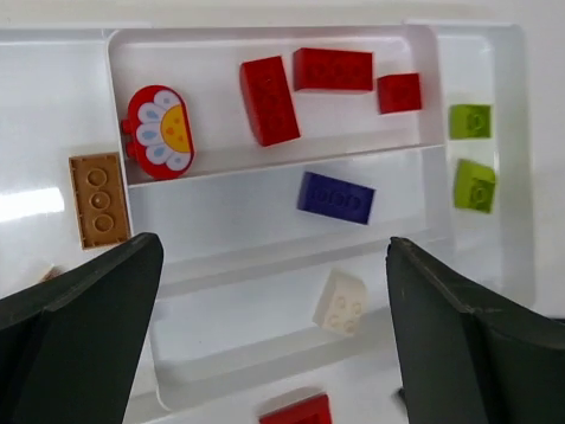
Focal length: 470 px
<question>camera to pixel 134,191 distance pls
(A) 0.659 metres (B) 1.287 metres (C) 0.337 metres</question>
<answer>(C) 0.337 metres</answer>
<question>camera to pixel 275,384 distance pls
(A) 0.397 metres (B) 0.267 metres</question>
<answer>(A) 0.397 metres</answer>
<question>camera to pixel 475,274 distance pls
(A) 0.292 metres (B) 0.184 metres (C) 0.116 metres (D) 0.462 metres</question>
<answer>(D) 0.462 metres</answer>
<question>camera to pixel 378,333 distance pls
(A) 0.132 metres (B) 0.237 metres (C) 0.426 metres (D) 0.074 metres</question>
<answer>(C) 0.426 metres</answer>
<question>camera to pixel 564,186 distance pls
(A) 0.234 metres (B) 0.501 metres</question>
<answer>(B) 0.501 metres</answer>
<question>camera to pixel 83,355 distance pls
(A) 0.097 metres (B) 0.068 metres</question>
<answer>(A) 0.097 metres</answer>
